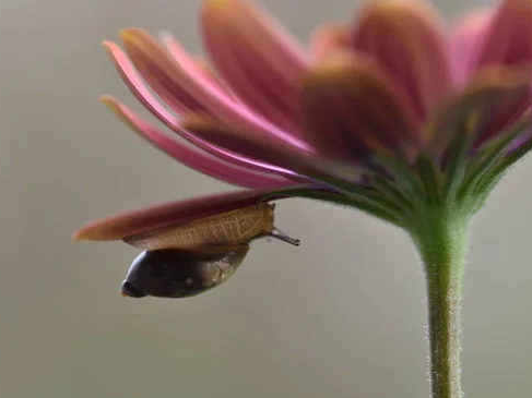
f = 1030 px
Estimate how far from the lens the elongated petal at x=166, y=216 is.
a) 43 millimetres
b) 61 millimetres
c) 87 millimetres
c)
